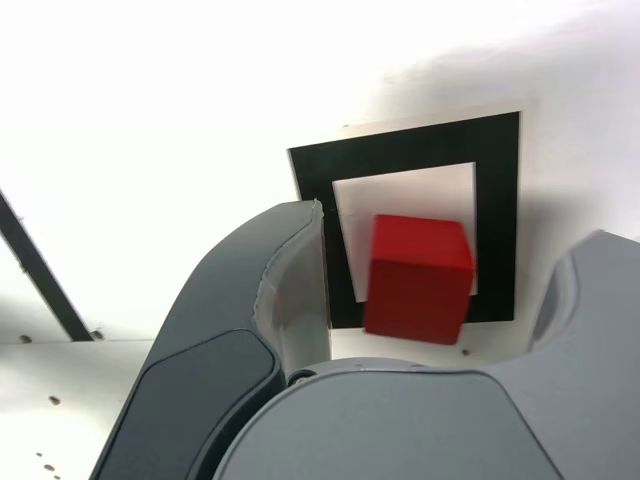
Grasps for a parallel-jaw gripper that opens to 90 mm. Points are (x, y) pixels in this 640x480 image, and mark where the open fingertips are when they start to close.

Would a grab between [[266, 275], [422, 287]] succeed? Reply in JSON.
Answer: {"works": false, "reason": "finger_hits_object"}

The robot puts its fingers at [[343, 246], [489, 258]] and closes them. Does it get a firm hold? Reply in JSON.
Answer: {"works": true}

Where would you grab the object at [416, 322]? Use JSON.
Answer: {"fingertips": [[347, 258], [481, 271]]}

